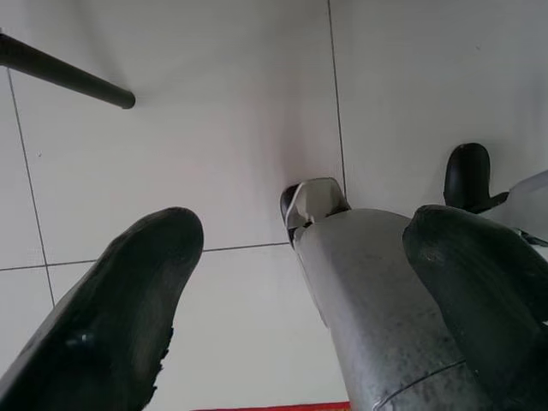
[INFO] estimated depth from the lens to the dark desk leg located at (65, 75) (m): 0.416
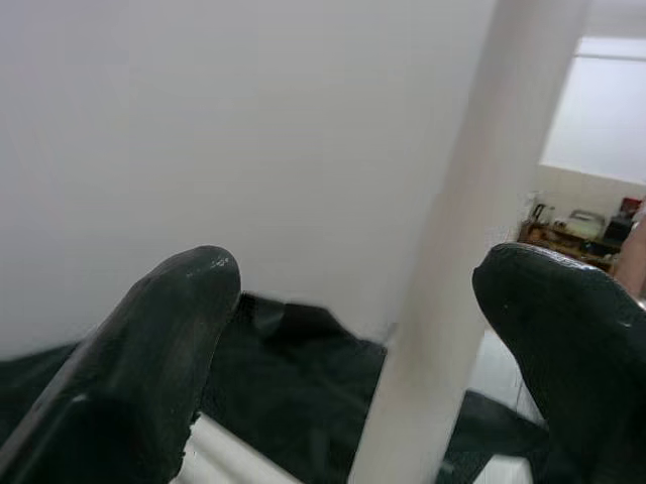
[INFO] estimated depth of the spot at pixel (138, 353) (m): 0.061
